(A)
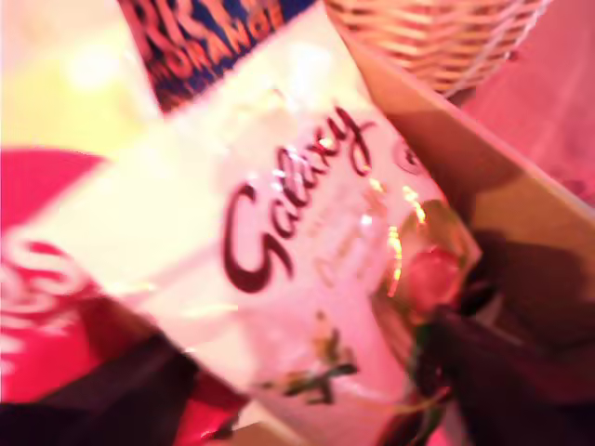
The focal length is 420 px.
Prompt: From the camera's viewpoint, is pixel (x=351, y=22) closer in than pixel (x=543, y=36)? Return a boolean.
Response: true

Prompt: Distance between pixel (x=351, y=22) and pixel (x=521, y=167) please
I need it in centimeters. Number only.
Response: 9

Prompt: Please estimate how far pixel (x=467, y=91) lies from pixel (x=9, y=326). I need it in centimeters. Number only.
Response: 25

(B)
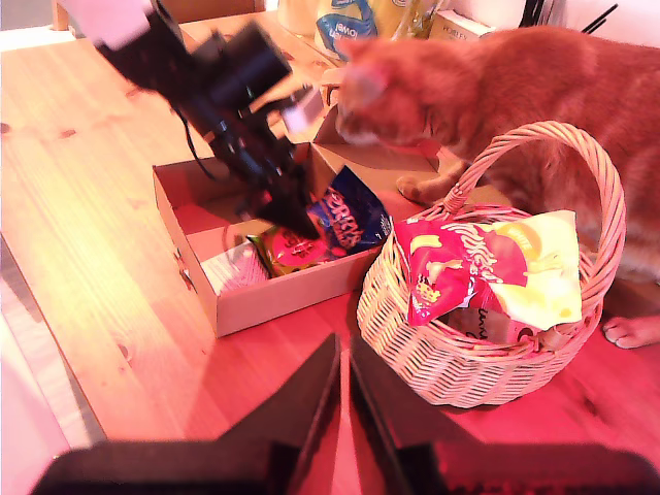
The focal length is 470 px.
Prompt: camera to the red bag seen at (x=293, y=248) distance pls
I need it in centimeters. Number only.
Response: 51

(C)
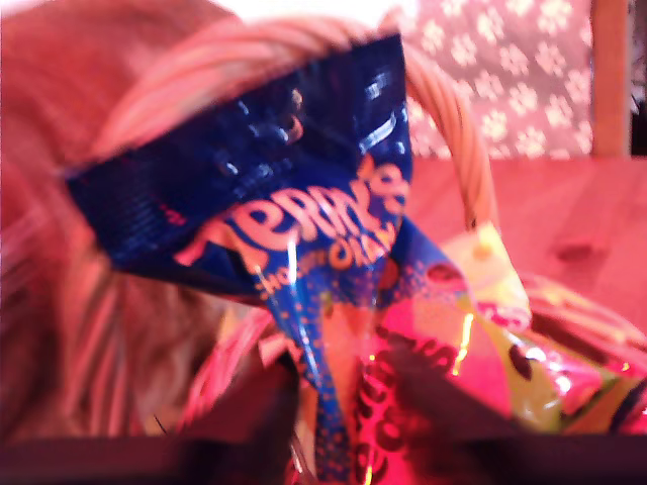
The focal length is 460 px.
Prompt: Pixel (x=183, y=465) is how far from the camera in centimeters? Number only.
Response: 5

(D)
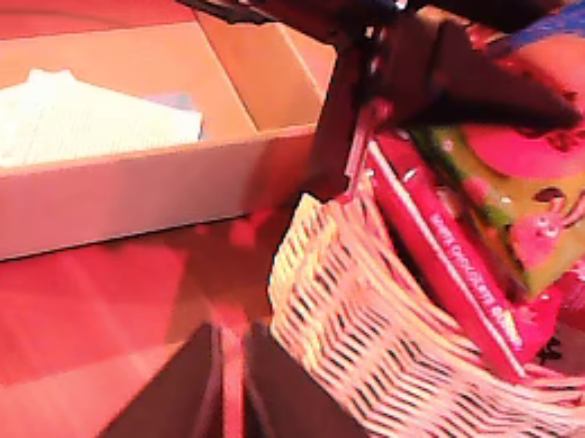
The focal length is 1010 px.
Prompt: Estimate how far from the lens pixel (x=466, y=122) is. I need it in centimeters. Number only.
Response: 36

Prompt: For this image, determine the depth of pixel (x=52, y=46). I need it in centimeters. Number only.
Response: 57

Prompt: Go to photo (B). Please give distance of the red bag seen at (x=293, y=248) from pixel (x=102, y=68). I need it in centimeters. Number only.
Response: 47

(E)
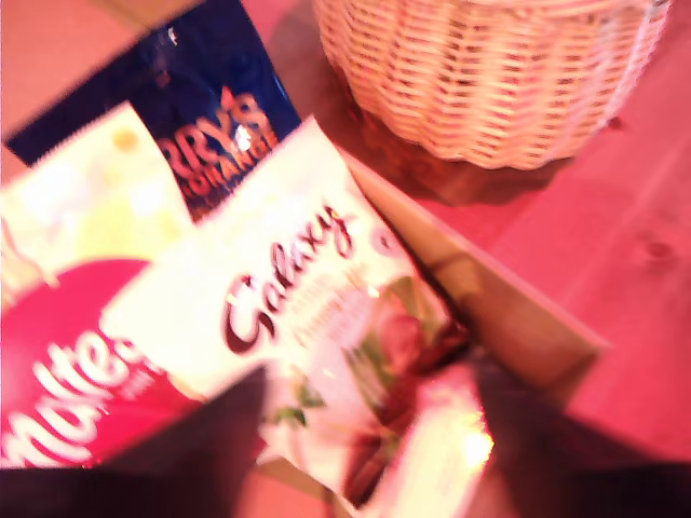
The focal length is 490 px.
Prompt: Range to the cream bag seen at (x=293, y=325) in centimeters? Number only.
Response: 18

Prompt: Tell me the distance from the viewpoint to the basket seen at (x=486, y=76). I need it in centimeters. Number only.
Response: 23

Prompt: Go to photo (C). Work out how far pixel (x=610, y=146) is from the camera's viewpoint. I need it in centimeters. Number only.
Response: 47

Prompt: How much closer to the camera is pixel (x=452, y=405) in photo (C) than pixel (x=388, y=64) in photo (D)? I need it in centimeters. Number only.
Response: 24

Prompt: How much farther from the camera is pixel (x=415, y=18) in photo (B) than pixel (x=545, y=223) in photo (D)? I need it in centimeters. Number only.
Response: 41

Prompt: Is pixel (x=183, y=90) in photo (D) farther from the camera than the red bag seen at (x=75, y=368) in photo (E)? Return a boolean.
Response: true

